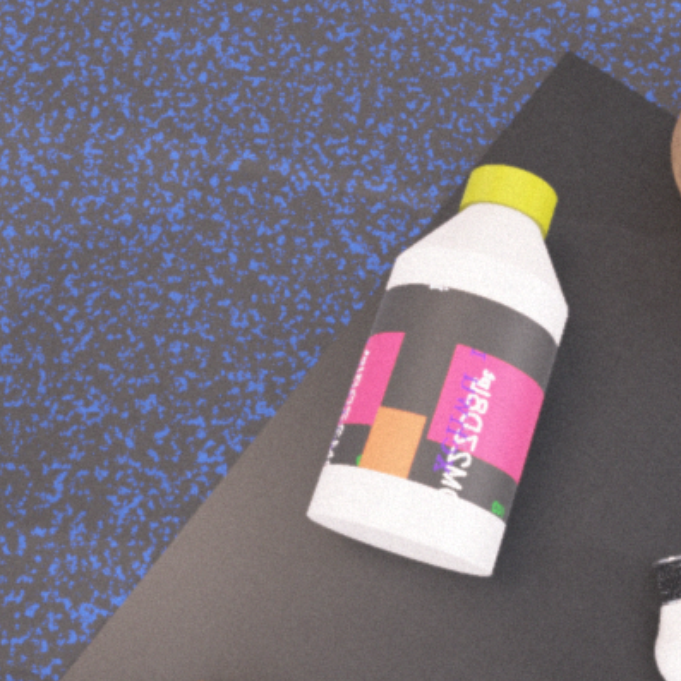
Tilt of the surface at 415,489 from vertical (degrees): 87°
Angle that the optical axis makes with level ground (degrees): 72°
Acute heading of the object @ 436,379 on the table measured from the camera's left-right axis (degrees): 71°
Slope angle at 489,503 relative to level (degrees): 51°
